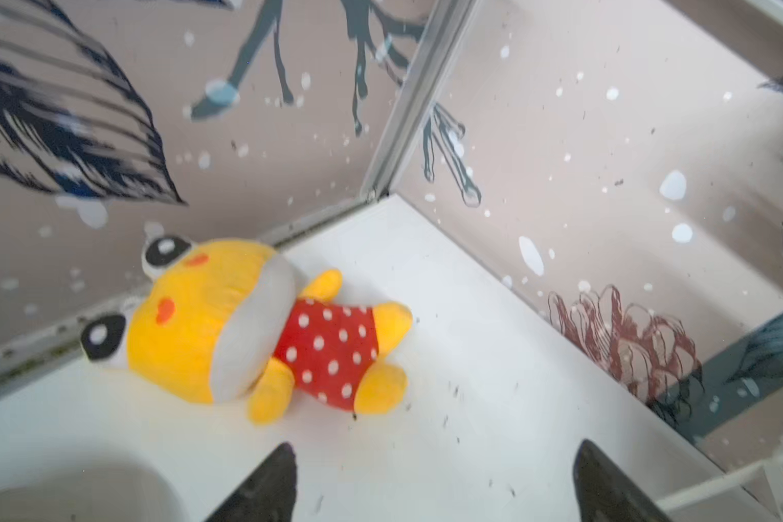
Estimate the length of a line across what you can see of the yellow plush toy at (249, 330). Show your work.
Physical span ~ 17.9 cm
Edges: (149, 295), (406, 386)
Span in pixels = sqrt((406 - 149)**2 + (386 - 295)**2) = 273 px
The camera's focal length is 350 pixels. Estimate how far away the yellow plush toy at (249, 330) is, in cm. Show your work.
Distance = focal length * physical span / span in pixels = 350 * 17.9 / 273 = 22.9 cm
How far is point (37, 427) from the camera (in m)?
0.205
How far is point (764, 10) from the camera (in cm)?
31.8
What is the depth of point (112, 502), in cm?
20.0
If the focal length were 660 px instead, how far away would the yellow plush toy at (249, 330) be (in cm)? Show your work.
Distance = focal length * physical span / span in pixels = 660 * 17.9 / 273 = 43.3 cm
